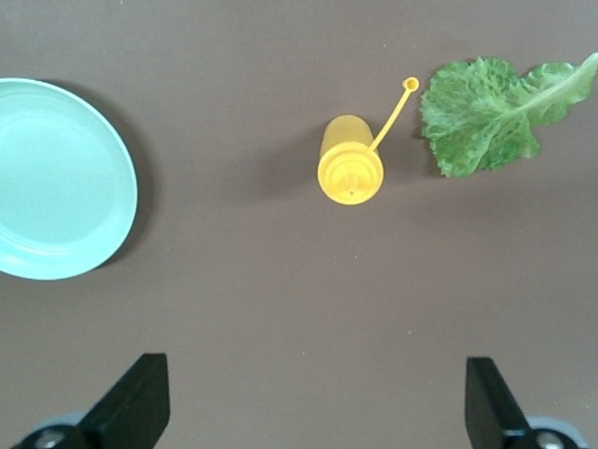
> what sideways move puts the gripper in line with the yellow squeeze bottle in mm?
Right 9 mm.
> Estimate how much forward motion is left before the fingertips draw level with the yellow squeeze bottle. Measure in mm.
About 201 mm.
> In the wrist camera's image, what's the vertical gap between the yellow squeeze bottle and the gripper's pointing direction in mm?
Up 47 mm.
